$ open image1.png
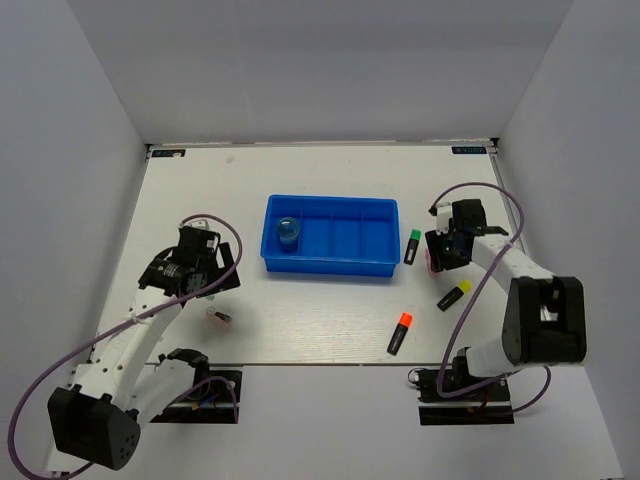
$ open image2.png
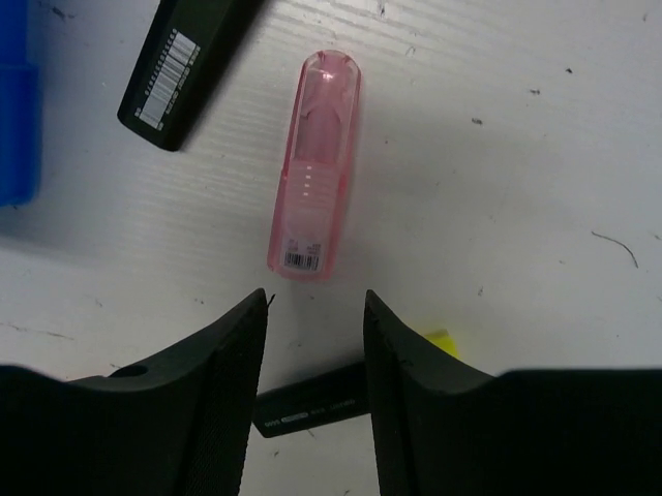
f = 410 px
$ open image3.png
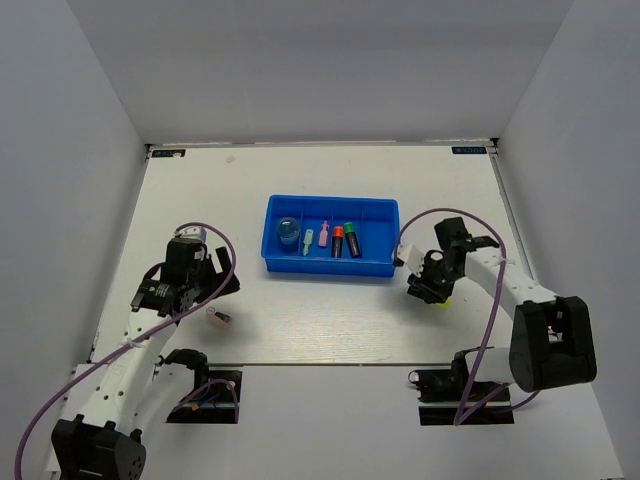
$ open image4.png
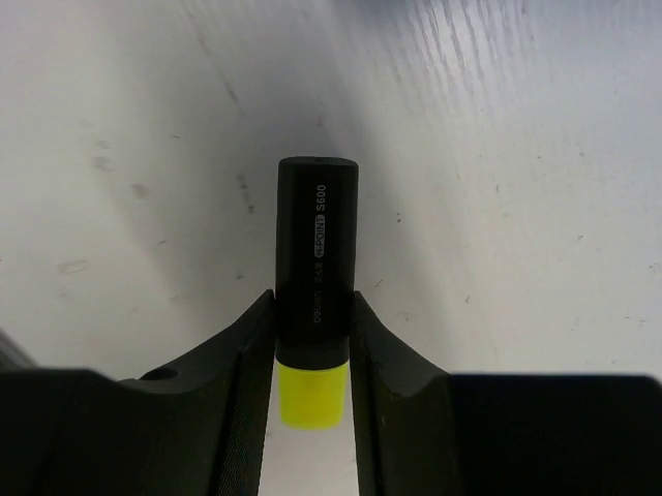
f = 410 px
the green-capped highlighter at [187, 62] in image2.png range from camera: 13.0 centimeters
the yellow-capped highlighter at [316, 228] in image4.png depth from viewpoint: 12.4 centimeters
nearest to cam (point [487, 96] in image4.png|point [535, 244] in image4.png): Point [487, 96] in image4.png
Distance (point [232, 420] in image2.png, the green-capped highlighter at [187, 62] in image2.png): 11.0 centimeters
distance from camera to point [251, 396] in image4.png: 9.7 centimeters
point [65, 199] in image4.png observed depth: 15.2 centimeters
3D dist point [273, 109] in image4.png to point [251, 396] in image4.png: 9.0 centimeters
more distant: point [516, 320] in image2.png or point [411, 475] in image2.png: Point [516, 320] in image2.png
